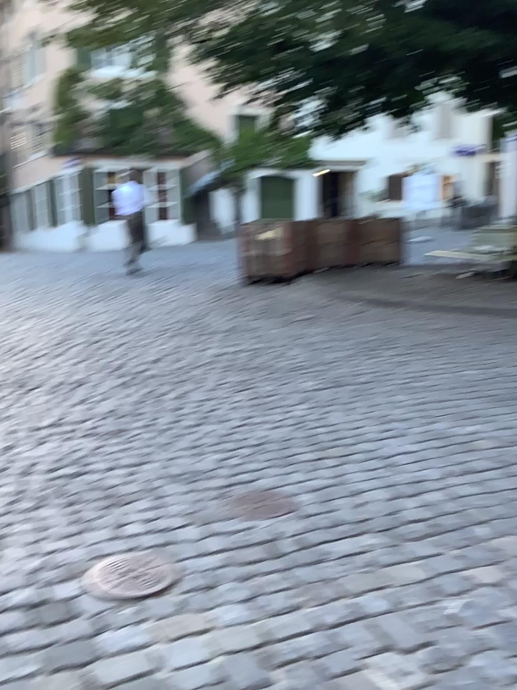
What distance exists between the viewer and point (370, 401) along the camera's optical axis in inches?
194

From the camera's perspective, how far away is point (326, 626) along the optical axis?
2.38 metres

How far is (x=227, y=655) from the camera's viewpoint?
7.32 ft

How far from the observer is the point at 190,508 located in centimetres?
334

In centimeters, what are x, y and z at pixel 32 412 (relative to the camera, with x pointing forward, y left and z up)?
(486, 140, -42)

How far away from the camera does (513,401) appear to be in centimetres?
488

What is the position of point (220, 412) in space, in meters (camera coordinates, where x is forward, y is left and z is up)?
(4.81, 0.24, -0.42)

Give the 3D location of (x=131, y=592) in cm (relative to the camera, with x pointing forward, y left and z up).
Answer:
(259, 42, -82)

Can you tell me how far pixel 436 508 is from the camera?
325cm

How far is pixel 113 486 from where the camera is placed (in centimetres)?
361

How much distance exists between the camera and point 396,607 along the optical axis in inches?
97.2

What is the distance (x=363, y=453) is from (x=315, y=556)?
120cm

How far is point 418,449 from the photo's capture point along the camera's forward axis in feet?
13.2
